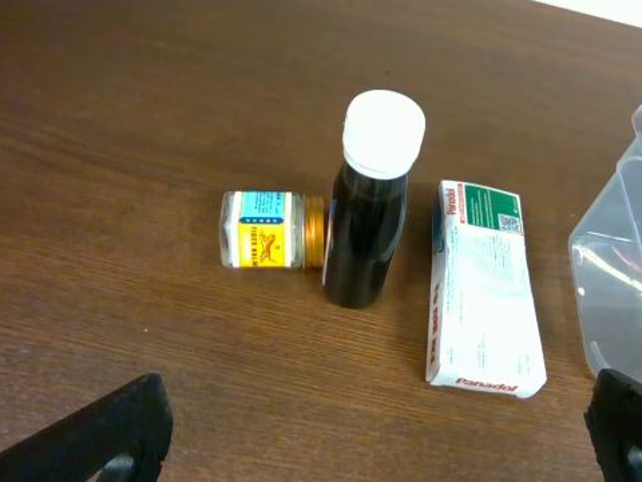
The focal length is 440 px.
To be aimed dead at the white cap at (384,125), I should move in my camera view up.
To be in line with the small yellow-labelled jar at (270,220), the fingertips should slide 2 inches to the left.
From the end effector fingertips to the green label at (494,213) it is 7 inches.
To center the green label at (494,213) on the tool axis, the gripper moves 3 inches to the right and 1 inch down.
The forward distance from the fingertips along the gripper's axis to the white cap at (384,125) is 4 inches.
